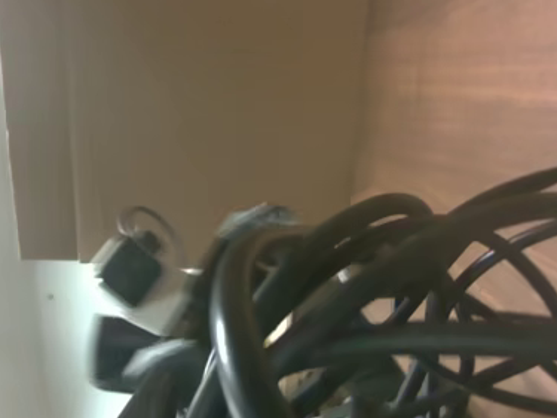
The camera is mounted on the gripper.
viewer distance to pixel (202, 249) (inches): 42
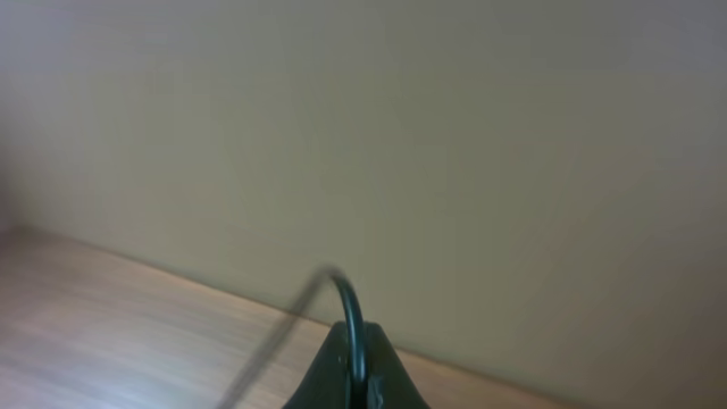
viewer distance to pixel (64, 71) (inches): 22
